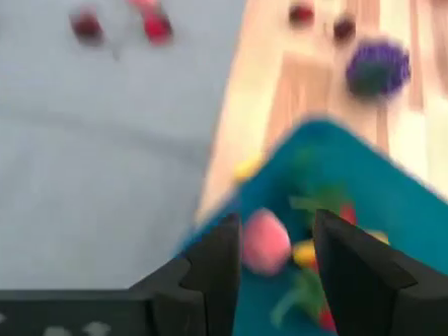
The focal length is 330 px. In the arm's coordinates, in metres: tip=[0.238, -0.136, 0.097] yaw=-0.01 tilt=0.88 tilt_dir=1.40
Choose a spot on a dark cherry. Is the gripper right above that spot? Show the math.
Dark cherry: at (345, 23)
Spot straight below the gripper: (228, 284)
Offset right in the picture: about 0.101 m
Offset up in the picture: about 0.235 m
Picture right, in the arm's axes = (cos(yaw), sin(yaw)) = (cos(-0.01), sin(-0.01)) = (1.000, -0.010)
Picture up, in the arm's axes = (-sin(yaw), cos(yaw)) = (0.010, 1.000)
Move = offset right * picture right + offset up * picture up = 0.101 * (1.000, -0.010) + 0.235 * (0.010, 1.000) = (0.103, 0.234) m
New position = tip + move = (0.238, -0.136) + (0.103, 0.234) = (0.341, 0.098) m
Length of the move = sqrt(0.103^2 + 0.234^2) = 0.256 m
Lined up (within 0.02 m)? 0.256 >= 0.02, so no
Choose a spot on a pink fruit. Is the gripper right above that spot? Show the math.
Pink fruit: at (266, 239)
Spot straight below the gripper: (228, 284)
Offset right in the picture: about 0.017 m
Offset up in the picture: about 0.021 m
Picture right, in the arm's axes = (cos(yaw), sin(yaw)) = (cos(-0.01), sin(-0.01)) = (1.000, -0.010)
Picture up, in the arm's axes = (-sin(yaw), cos(yaw)) = (0.010, 1.000)
Move = offset right * picture right + offset up * picture up = 0.017 * (1.000, -0.010) + 0.021 * (0.010, 1.000) = (0.017, 0.021) m
New position = tip + move = (0.238, -0.136) + (0.017, 0.021) = (0.255, -0.115) m
Length of the move = sqrt(0.017^2 + 0.021^2) = 0.027 m
Lined up (within 0.02 m)? 0.027 >= 0.02, so no
